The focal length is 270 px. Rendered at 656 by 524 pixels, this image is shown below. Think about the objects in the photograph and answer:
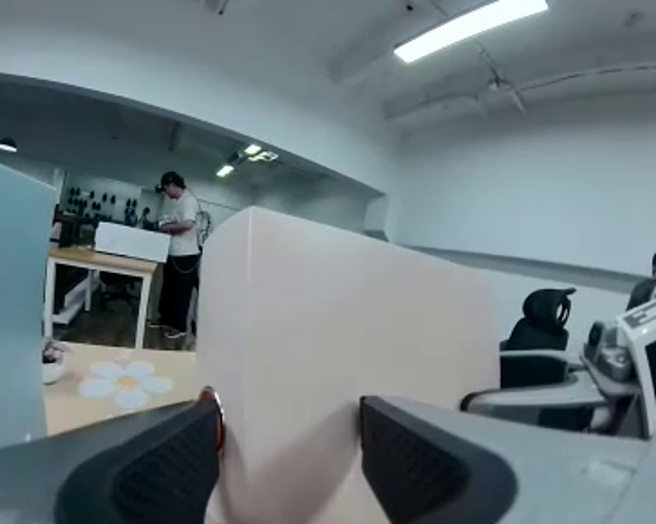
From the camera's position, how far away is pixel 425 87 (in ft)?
9.317

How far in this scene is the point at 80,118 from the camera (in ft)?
11.956

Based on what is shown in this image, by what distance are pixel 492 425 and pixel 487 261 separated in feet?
9.818

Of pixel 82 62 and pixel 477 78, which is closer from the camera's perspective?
pixel 82 62

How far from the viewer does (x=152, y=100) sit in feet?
6.219

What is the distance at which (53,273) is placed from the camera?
51.29 inches

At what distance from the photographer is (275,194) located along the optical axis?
5.983 m

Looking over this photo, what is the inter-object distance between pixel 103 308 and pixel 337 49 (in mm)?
3975

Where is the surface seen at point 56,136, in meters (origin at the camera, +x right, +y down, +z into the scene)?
(-5.117, -2.497, 3.452)

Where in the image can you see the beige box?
(349, 373)

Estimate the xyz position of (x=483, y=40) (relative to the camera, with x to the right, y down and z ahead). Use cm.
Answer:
(145.1, -194.7, 192.4)

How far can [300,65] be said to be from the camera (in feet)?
8.696

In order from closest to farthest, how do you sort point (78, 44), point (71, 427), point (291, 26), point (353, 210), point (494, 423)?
1. point (494, 423)
2. point (71, 427)
3. point (78, 44)
4. point (291, 26)
5. point (353, 210)

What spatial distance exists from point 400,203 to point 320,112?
150.7 cm

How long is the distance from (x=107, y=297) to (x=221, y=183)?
12.332ft

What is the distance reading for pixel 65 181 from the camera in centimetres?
396.1

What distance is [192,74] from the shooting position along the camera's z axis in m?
2.050

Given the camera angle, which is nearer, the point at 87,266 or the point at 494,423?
the point at 494,423
